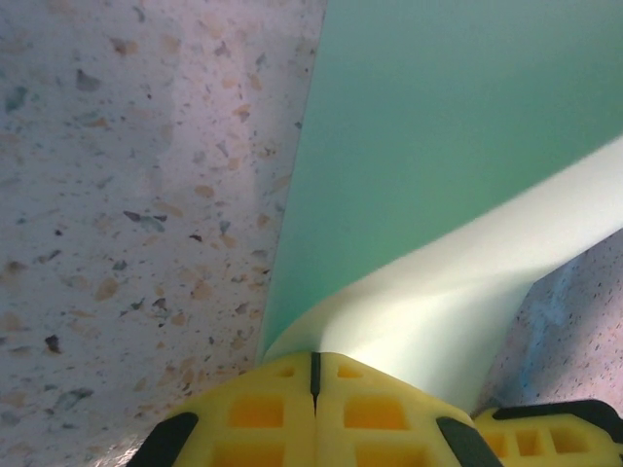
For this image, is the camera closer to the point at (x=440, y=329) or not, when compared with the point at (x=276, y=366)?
no
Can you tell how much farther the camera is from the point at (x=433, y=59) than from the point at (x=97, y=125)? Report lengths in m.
0.023 meters farther.
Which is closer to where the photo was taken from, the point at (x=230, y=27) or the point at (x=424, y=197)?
The point at (x=230, y=27), it seems.
